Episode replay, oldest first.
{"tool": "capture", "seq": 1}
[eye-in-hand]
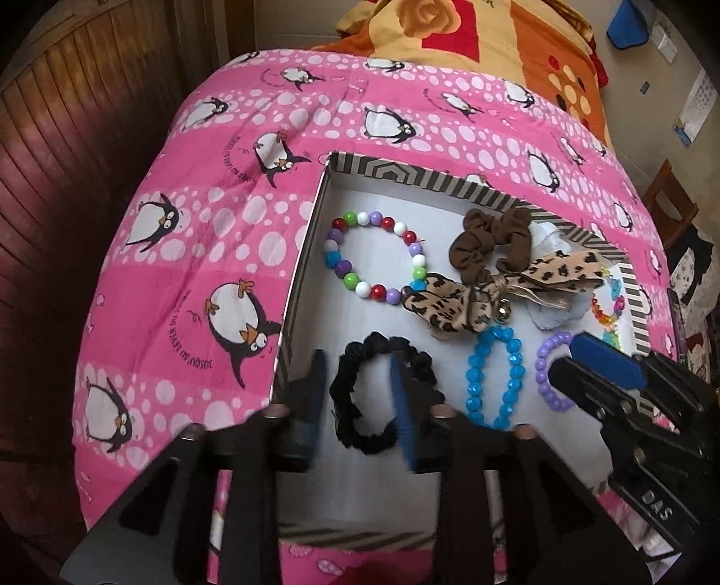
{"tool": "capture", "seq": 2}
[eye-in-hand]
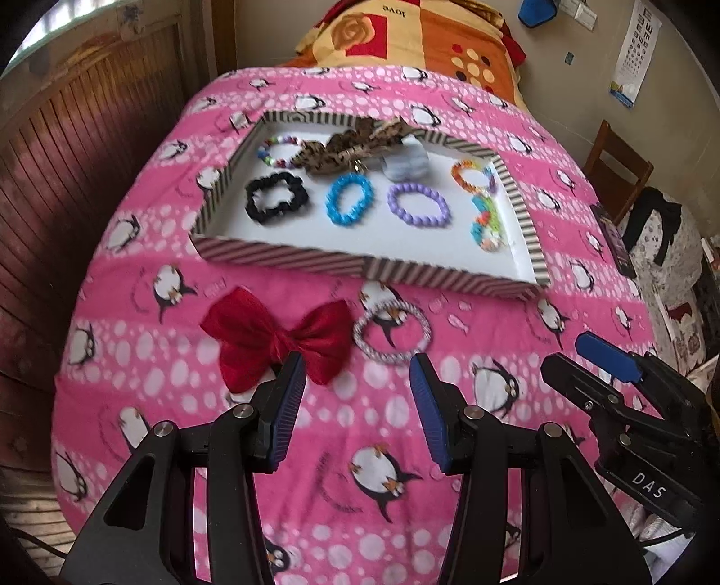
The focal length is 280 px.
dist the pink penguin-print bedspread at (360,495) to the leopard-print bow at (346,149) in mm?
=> 337 mm
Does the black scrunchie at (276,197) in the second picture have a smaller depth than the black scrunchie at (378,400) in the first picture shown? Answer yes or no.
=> No
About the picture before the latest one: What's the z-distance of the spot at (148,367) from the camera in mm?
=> 129 mm
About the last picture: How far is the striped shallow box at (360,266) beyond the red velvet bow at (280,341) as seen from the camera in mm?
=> 33 mm
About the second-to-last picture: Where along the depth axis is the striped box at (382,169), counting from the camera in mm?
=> 178 mm
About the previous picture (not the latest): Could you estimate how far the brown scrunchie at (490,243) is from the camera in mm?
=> 168 mm
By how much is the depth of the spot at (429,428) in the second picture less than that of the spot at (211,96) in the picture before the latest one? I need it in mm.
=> 127 mm
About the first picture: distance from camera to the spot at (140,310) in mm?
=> 139 mm
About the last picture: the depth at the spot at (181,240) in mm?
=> 231 mm
